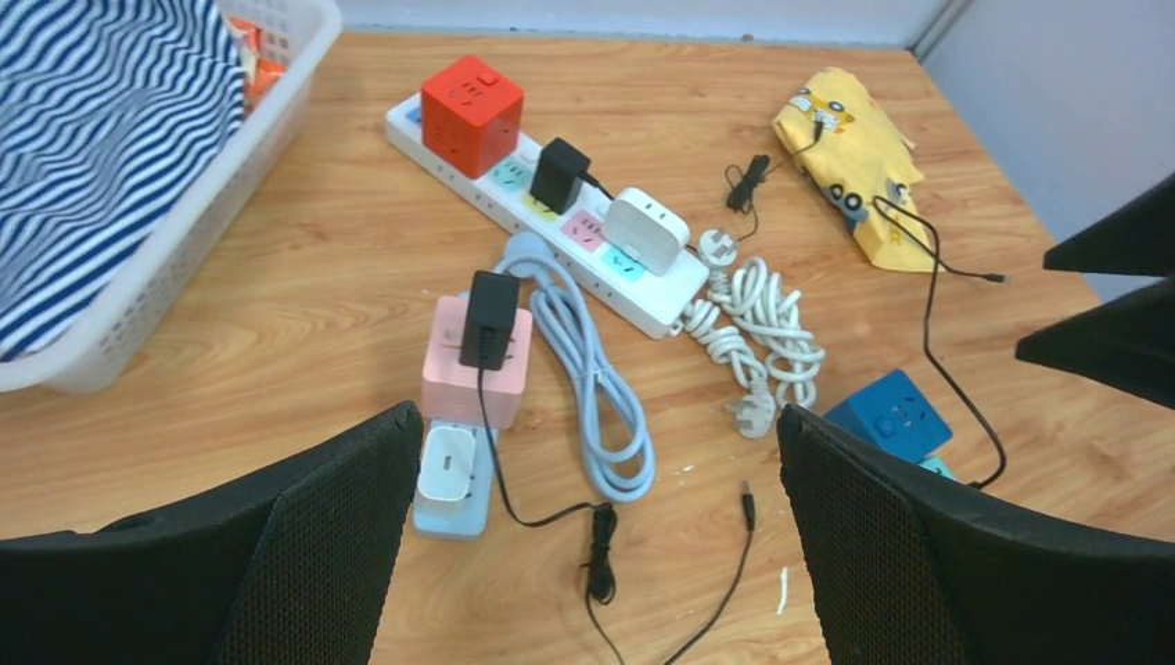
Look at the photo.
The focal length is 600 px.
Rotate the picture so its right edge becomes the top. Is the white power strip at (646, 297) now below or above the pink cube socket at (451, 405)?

Above

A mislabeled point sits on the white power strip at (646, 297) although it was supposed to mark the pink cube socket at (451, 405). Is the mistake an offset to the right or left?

Right

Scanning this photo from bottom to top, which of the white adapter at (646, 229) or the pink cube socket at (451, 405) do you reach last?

The white adapter

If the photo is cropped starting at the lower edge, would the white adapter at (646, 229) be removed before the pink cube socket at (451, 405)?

No

